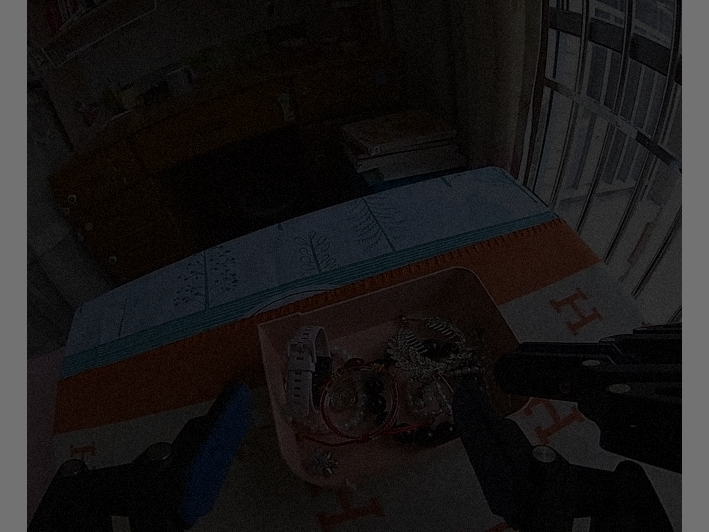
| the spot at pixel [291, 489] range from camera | 19.9cm |
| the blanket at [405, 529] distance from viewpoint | 17.1cm |
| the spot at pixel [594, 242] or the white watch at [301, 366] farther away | The spot at pixel [594, 242] |
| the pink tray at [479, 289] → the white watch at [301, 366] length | 14.9cm |
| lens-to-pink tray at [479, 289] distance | 25.3cm |
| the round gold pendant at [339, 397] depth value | 24.0cm |
